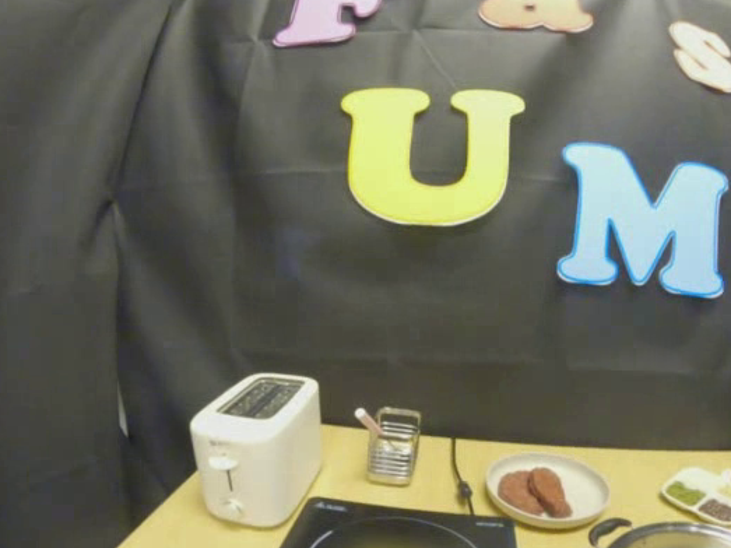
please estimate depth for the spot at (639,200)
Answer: 78.9 centimetres
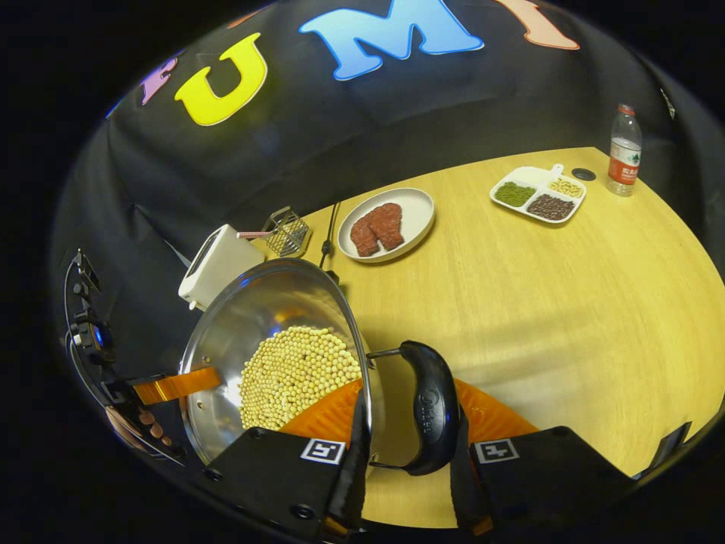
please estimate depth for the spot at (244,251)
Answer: 58.7 centimetres
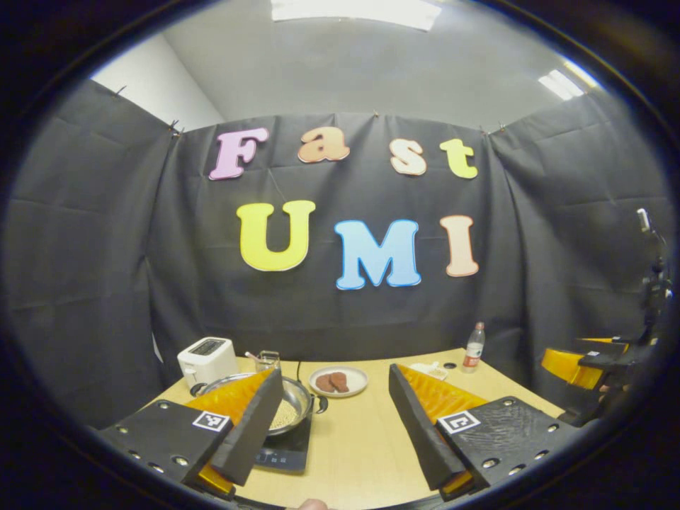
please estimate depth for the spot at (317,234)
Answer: 98.8 centimetres
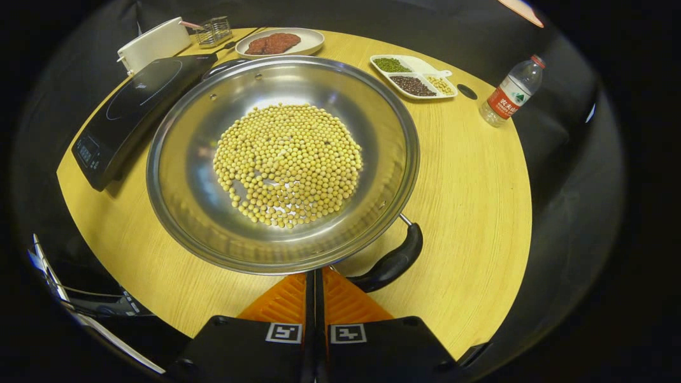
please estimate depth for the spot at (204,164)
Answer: 18.5 centimetres
